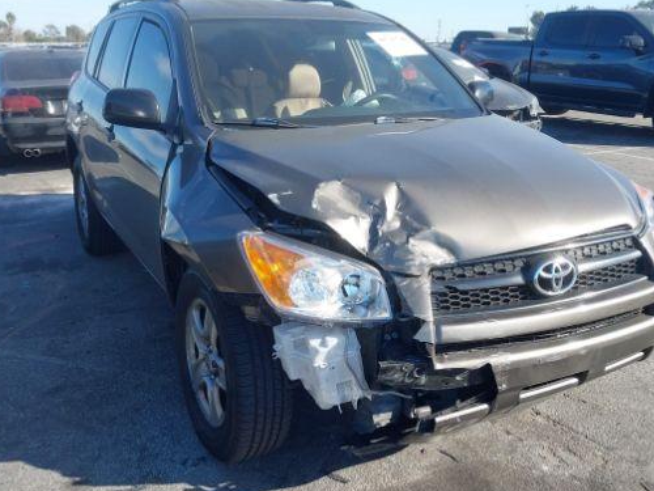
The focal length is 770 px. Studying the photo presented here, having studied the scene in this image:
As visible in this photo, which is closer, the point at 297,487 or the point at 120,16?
the point at 297,487

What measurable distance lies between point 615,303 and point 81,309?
347 cm

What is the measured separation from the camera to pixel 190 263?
3141 millimetres

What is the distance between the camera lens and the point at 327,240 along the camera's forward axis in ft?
9.02

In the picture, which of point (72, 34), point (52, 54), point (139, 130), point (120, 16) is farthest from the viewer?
point (72, 34)

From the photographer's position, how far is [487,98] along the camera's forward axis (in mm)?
4507

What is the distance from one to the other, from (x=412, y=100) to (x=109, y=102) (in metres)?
1.62

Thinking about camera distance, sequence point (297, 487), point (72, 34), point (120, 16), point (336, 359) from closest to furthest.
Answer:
1. point (336, 359)
2. point (297, 487)
3. point (120, 16)
4. point (72, 34)

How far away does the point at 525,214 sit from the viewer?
113 inches

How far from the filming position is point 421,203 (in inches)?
113

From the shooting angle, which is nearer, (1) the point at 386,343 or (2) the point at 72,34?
(1) the point at 386,343

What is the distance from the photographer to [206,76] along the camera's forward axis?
381 centimetres

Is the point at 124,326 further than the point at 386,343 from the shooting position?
Yes

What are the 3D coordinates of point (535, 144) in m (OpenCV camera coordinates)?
(0.98, -0.47, 3.58)

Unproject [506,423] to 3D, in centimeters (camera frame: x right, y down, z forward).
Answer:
(82, 81, 352)

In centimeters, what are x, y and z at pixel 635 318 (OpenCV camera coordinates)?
(122, 29, 303)

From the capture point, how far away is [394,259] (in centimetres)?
267

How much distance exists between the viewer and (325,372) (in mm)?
2606

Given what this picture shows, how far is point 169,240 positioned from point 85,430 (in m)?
1.00

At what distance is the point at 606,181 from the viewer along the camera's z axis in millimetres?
3248

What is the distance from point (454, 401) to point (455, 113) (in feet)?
6.38

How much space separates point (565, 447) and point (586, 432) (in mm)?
169

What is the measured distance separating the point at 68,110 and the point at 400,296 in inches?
180
